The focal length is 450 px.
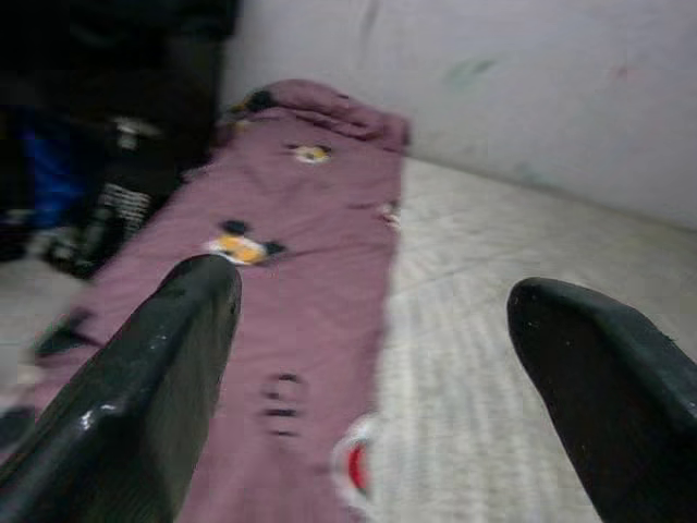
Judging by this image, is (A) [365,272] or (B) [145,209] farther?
(B) [145,209]

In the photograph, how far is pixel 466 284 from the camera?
2.803 ft

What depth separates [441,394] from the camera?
1.975 ft

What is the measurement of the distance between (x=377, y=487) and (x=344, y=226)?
0.524m

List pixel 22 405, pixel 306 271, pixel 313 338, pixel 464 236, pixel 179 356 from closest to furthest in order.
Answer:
1. pixel 179 356
2. pixel 22 405
3. pixel 313 338
4. pixel 306 271
5. pixel 464 236

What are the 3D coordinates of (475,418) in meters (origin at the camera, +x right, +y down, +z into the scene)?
(0.164, 0.213, 0.581)

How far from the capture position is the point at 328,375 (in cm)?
55.0

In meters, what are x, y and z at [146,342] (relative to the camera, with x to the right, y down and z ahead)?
(-0.030, 0.012, 0.064)

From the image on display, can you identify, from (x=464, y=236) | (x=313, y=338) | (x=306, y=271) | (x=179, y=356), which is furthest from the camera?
(x=464, y=236)

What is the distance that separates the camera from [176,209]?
0.830 metres

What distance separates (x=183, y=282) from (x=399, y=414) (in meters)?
0.522

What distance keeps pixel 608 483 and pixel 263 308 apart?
1.958ft

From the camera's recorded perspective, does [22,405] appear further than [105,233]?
No

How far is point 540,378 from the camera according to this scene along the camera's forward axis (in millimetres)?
91

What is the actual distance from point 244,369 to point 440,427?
0.839 feet

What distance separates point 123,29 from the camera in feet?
2.999

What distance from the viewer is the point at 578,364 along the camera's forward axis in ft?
0.252

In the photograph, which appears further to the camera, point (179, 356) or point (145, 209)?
point (145, 209)

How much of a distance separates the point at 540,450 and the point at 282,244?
0.513m

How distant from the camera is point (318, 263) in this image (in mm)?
769

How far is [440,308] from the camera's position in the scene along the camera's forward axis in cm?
76.9

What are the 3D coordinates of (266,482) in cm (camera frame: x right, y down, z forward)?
(-7.5, 19.8, 38.9)
